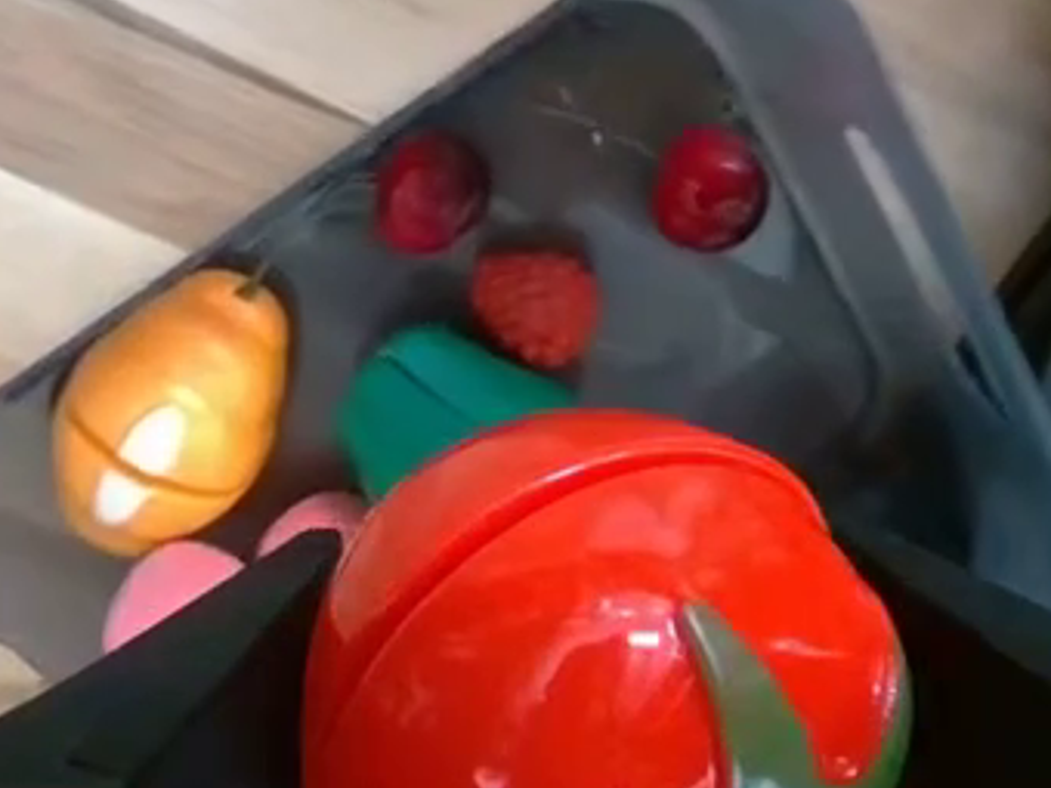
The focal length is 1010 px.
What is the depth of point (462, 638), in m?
0.074
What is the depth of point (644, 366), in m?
0.233
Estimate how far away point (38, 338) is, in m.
0.234
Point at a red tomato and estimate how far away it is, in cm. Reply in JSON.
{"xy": [598, 659], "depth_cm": 7.3}
